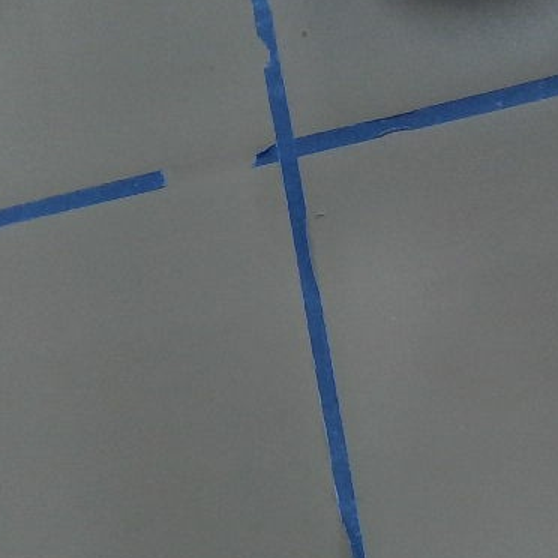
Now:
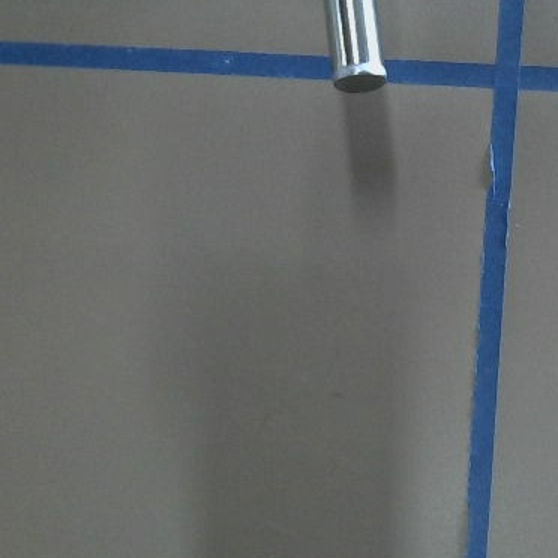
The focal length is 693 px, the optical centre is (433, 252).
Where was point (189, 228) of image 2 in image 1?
out of view
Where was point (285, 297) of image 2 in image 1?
out of view
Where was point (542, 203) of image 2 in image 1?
out of view
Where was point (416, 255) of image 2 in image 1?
out of view
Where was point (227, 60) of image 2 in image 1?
out of view
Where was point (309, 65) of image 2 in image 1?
out of view
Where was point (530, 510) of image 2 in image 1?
out of view
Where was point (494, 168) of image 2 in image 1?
out of view
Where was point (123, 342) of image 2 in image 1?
out of view
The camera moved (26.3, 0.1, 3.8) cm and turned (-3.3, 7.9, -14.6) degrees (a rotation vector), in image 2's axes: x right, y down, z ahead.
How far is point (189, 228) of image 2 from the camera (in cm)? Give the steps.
In image 1: out of view, so can't triangulate
Depth by eye ≈ 29.9 cm
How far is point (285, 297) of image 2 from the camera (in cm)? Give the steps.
In image 1: out of view, so can't triangulate
Depth by eye ≈ 29.7 cm
